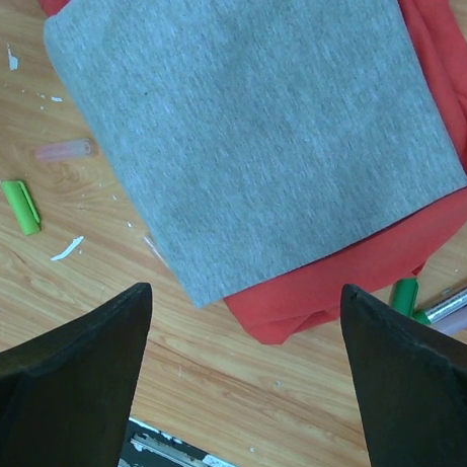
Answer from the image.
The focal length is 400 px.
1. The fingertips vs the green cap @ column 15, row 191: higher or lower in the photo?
Lower
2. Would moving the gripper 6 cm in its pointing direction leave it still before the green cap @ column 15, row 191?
Yes
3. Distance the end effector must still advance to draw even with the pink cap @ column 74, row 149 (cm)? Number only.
13.6
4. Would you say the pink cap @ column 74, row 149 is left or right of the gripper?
left
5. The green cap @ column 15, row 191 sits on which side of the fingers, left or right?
left
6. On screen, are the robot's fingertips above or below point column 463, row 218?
Below
